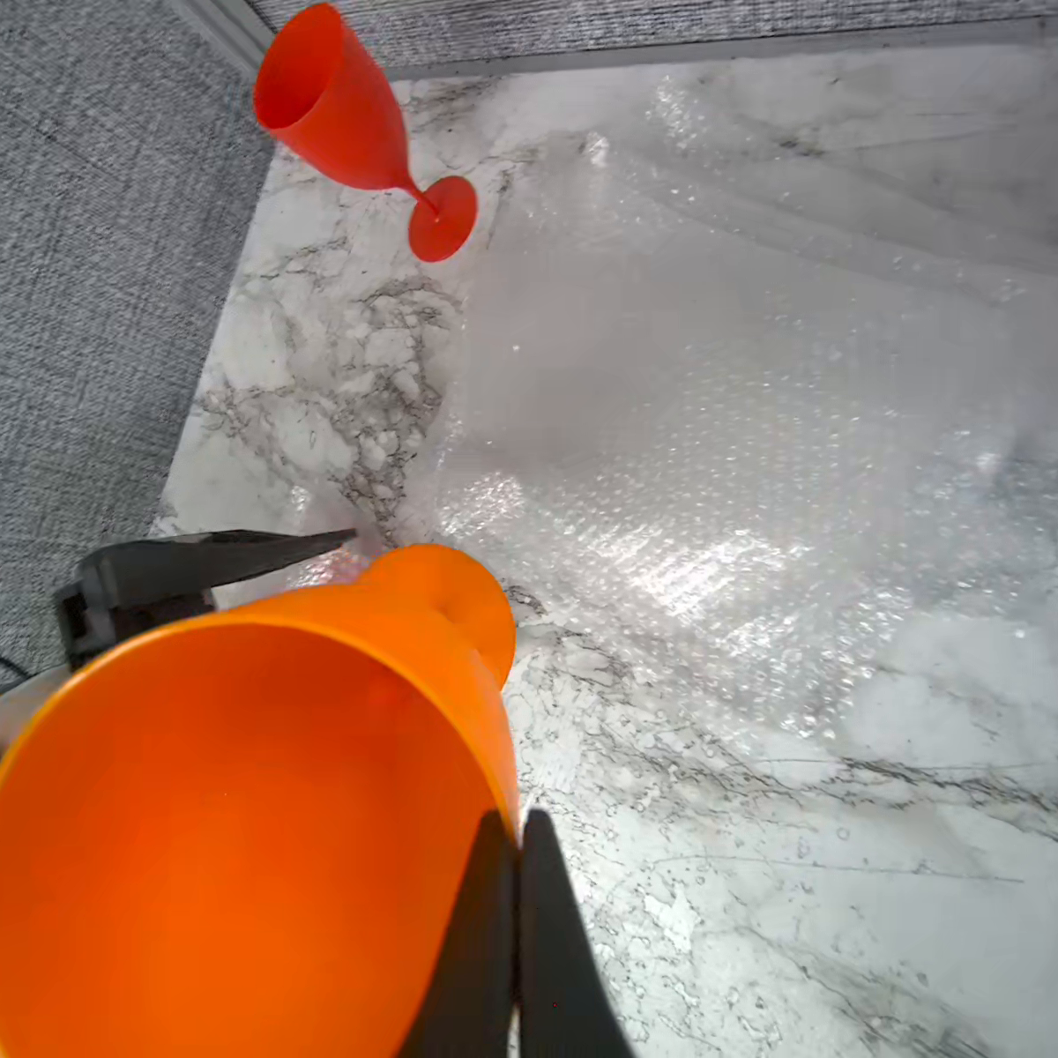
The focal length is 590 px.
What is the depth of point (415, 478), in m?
0.508
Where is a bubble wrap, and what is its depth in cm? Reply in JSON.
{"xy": [752, 406], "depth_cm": 38.3}
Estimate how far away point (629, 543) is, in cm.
40.7
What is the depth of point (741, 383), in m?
0.389
